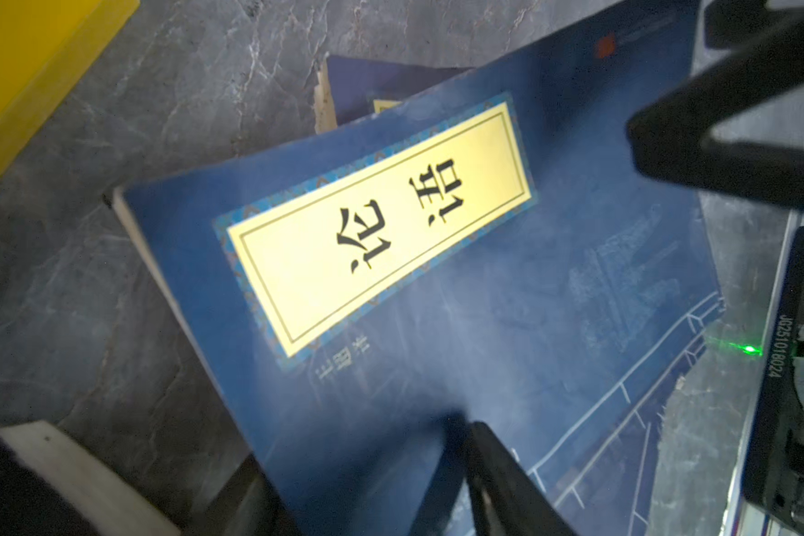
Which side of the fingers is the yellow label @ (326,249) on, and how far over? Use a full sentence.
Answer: Centering the tool tip on the yellow label @ (326,249) calls for a sideways translation of 1.1 cm left.
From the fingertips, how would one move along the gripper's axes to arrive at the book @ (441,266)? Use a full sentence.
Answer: The end effector reaches the book @ (441,266) with its fingertips after moving 2.1 cm right, 4.7 cm up and 2.1 cm forward.
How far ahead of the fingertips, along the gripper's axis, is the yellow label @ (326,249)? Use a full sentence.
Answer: The approach-axis offset between the TCP and the yellow label @ (326,249) is 0.9 cm.
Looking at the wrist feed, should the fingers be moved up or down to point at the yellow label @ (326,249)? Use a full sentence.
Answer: To aim directly at the yellow label @ (326,249), the end effector must shift, in its own camera frame, up.
